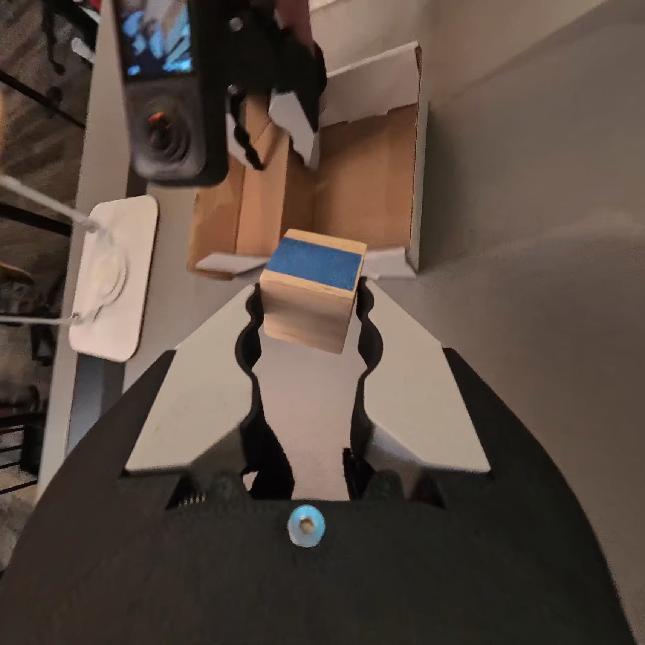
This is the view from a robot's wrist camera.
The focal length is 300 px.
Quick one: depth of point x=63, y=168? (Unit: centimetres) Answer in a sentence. Relative to the camera, point x=63, y=168 sits at a depth of 202.8 centimetres.
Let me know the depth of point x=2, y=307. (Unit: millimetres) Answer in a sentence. Along the camera's viewing axis, point x=2, y=307 is 1717 millimetres out.
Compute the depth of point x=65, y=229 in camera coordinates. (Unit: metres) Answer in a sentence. The z-distance from the camera to point x=65, y=229 is 1.640 metres.
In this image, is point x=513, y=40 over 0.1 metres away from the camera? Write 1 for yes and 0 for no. 1
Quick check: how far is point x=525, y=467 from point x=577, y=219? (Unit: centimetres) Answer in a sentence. The distance of point x=525, y=467 from point x=577, y=219 is about 21.9 centimetres.
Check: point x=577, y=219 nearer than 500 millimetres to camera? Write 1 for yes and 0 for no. 1
